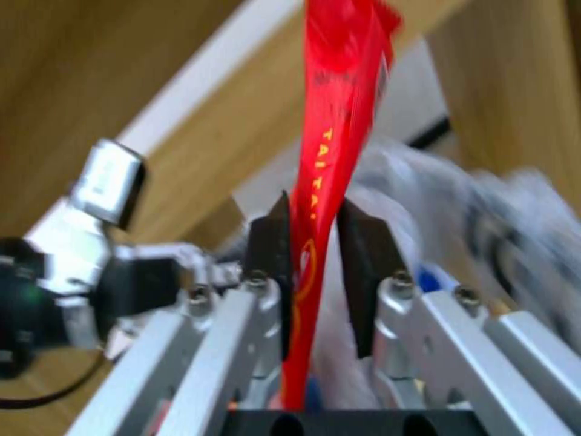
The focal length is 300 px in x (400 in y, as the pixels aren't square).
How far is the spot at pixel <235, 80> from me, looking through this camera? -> ~35.9 centimetres
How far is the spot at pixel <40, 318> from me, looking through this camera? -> ~19.6 centimetres
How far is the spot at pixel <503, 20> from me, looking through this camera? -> ~40.4 centimetres
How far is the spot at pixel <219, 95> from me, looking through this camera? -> ~36.6 centimetres
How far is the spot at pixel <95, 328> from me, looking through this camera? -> ~20.6 centimetres
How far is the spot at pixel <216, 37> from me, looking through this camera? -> ~61.9 centimetres
